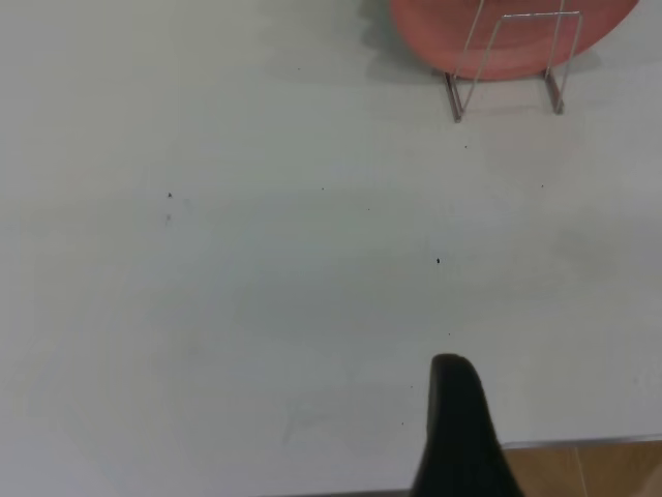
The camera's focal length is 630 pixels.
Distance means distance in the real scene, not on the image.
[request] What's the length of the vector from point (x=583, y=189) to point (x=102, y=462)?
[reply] It comes to 15.6 in.
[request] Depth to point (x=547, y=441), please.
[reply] 16.1 in from the camera.
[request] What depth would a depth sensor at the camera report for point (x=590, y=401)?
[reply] 16.5 in or so.
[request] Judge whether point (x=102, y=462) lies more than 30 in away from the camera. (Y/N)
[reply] N
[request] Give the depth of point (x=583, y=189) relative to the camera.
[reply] 19.5 in or so.
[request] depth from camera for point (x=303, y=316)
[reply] Roughly 17.7 in from the viewpoint.
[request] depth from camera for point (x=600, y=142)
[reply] It's about 20.3 in away.
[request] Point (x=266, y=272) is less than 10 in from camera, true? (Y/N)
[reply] N
